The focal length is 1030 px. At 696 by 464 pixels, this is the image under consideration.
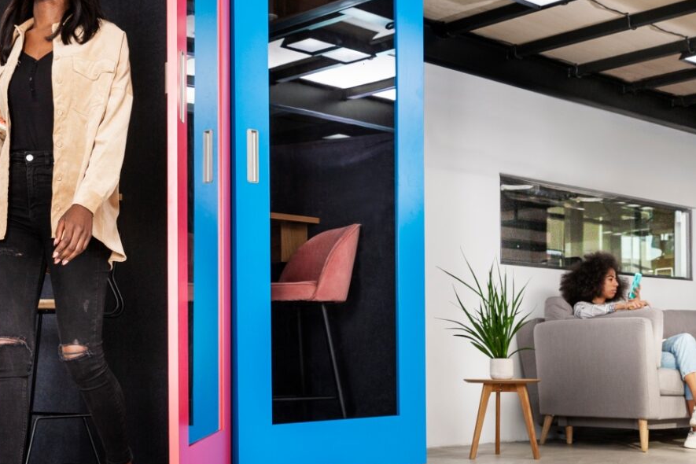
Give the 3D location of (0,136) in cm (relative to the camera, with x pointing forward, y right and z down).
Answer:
(282, -95, -26)

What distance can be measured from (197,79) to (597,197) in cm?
501

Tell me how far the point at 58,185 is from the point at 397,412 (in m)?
1.98

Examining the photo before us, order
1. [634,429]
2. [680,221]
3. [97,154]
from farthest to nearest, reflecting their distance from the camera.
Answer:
[680,221]
[634,429]
[97,154]

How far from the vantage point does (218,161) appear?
3373mm

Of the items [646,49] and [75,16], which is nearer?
[75,16]

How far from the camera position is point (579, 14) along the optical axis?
6.29m

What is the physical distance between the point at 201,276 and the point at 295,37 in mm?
1201

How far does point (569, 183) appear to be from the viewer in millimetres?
7333

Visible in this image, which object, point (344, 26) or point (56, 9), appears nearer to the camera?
point (56, 9)

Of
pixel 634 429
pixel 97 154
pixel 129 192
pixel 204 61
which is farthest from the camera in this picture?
pixel 634 429

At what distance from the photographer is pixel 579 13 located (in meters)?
6.27

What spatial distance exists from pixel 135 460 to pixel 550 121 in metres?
4.39

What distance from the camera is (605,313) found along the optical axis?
6368 millimetres

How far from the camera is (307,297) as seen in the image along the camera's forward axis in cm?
402

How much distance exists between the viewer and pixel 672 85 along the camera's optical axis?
310 inches

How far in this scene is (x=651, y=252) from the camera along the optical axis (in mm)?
8154

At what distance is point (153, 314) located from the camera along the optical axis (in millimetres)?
3865

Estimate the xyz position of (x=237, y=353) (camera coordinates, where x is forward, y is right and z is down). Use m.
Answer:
(3.70, -0.39, 0.43)

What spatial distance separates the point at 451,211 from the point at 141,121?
110 inches

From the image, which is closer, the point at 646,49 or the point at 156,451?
the point at 156,451

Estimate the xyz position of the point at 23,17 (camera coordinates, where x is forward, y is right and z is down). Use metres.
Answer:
(2.94, -0.93, -0.61)

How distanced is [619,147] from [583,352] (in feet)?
7.43
